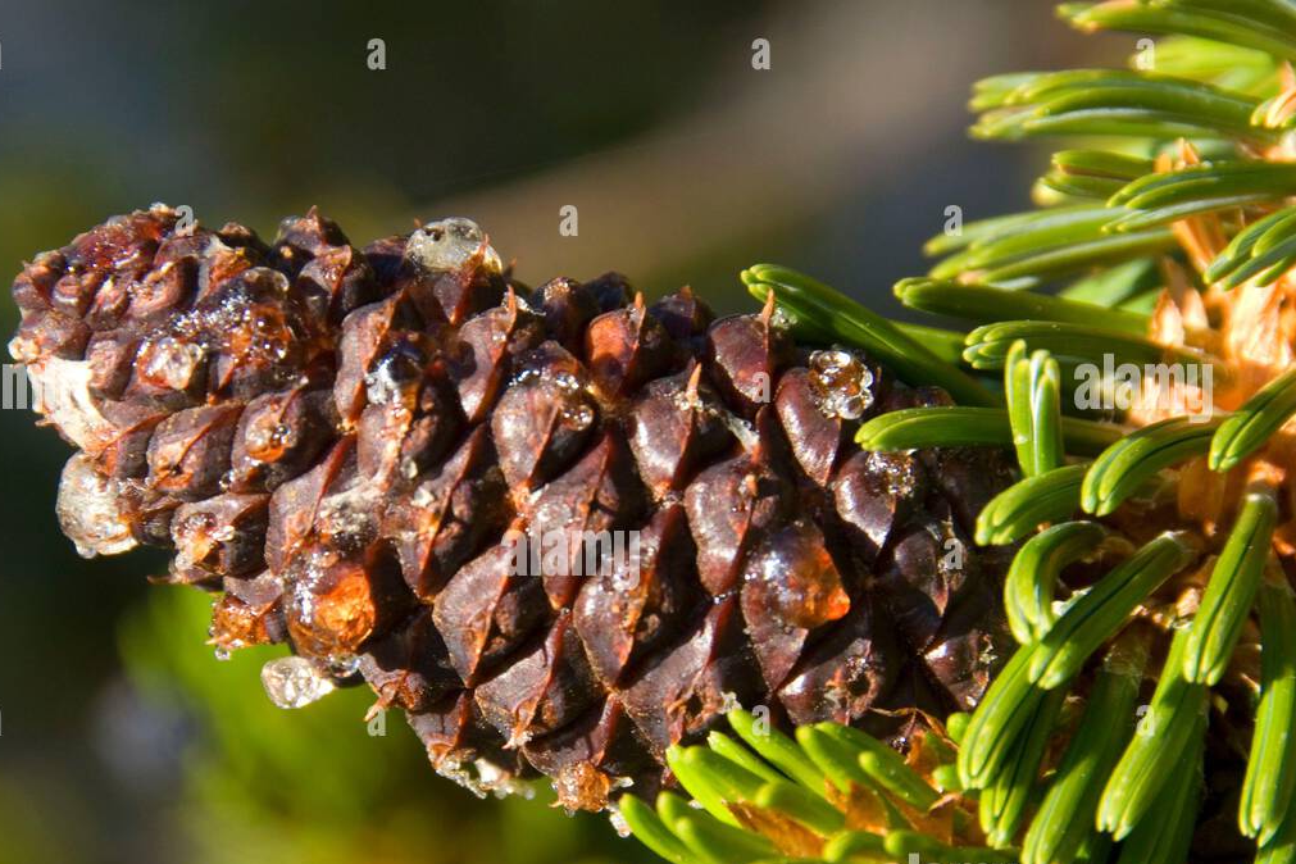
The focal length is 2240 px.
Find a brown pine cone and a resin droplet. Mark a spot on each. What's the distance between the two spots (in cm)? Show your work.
Brown pine cone: pixel (503, 491), depth: about 16.6 cm
Resin droplet: pixel (91, 510), depth: about 17.7 cm
Difference across the image: about 3.3 cm
Depth difference = 17.7 - 16.6 = 1.1 cm
Straight-line distance = sqrt(difference across the image^2 + depth difference^2) = sqrt(3.3^2 + 1.1^2) = 3.5 cm
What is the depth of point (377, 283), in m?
0.17
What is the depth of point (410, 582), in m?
0.17
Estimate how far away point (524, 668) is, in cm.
16.7
